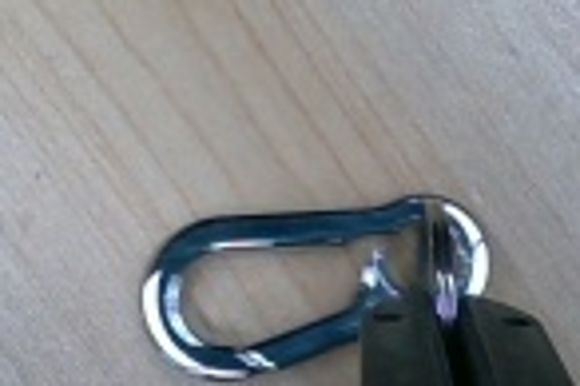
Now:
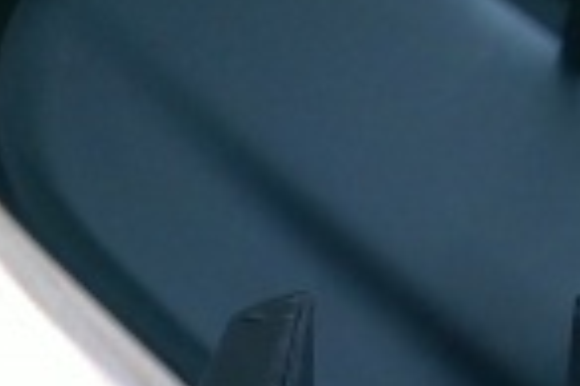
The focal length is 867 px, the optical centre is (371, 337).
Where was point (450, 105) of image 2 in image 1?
out of view
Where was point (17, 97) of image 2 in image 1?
out of view
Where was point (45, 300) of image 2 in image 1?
out of view
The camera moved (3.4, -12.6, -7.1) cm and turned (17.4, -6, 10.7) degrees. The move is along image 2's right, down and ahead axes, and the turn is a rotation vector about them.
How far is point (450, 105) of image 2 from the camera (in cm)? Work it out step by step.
Same point in image 1: out of view, so can't triangulate
Depth by eye: about 24.5 cm
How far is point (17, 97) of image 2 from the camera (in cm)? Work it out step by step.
Same point in image 1: out of view, so can't triangulate
Depth by eye: about 25.7 cm
